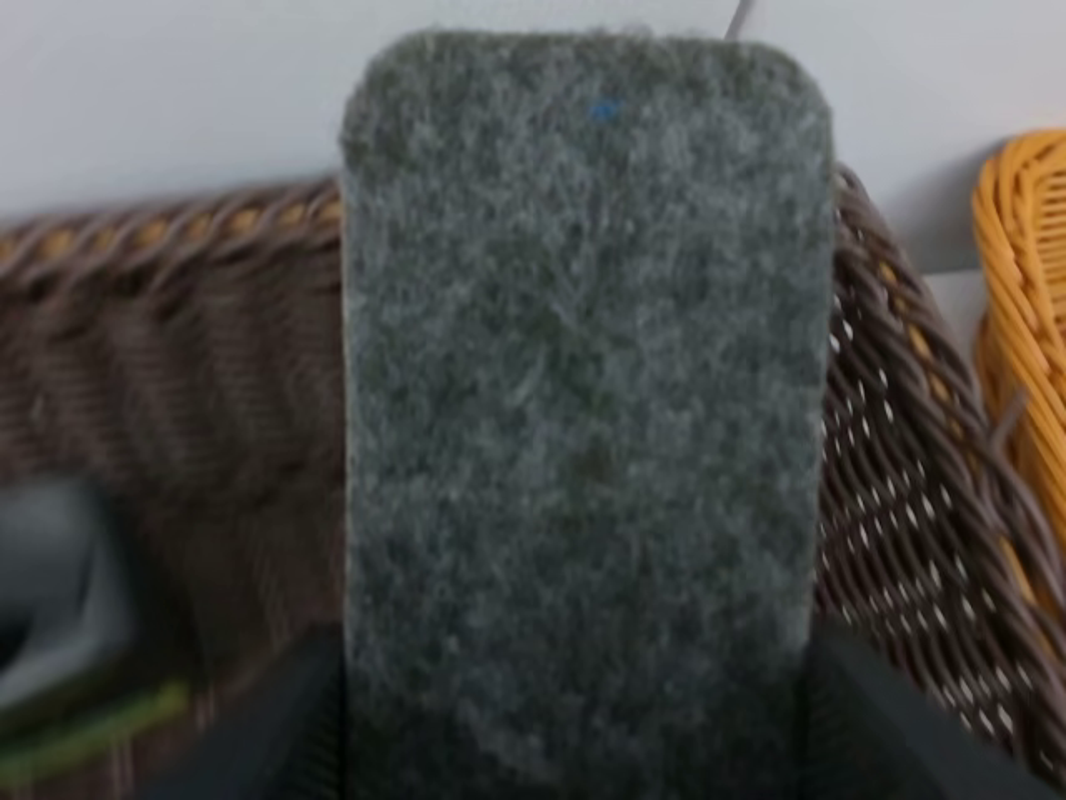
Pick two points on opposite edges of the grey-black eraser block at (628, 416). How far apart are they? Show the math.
Actual size: about 4.3 cm
Opposite edges: (350, 415), (818, 417)
Apparent size = sqrt((818 - 350)^2 + (417 - 415)^2) = 468 px
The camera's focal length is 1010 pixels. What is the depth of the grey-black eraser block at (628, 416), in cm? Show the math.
Distance = focal length * actual size / apparent size = 1010 * 4.3 / 468 = 9.3 cm
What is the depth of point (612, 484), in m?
0.093
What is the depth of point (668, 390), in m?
0.092
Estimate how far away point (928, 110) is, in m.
0.395
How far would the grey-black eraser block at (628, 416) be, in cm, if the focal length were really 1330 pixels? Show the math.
Distance = focal length * actual size / apparent size = 1330 * 4.3 / 468 = 12.2 cm
